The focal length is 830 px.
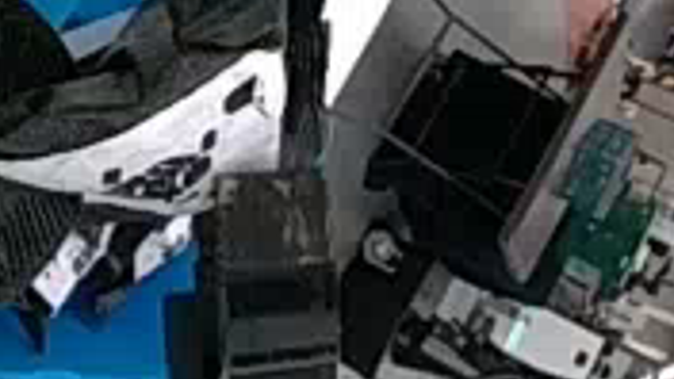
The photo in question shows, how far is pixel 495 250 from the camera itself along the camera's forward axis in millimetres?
3163

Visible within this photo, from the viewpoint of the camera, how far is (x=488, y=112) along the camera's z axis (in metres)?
2.973

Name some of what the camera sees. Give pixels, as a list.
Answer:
- black packet [162, 135]

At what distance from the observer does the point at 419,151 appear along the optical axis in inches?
119.30

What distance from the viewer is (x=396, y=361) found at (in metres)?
3.609

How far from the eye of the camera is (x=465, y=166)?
2950 mm

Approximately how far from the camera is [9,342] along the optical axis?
460mm

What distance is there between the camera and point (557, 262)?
133.02 inches

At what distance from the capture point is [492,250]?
317.2cm
